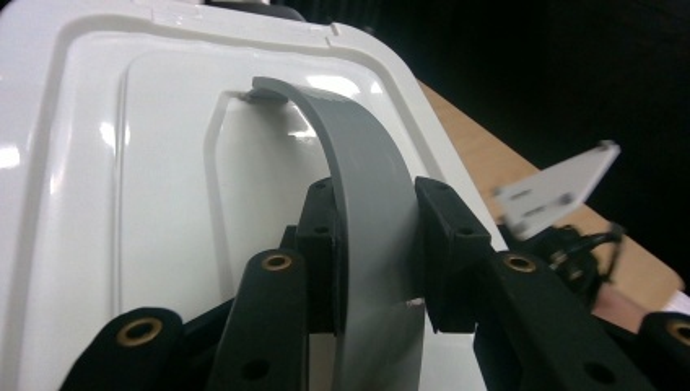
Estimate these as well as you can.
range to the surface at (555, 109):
105.8 cm
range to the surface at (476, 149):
58.4 cm
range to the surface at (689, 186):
87.0 cm
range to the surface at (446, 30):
122.5 cm
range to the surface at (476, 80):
120.4 cm
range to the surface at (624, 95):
93.1 cm
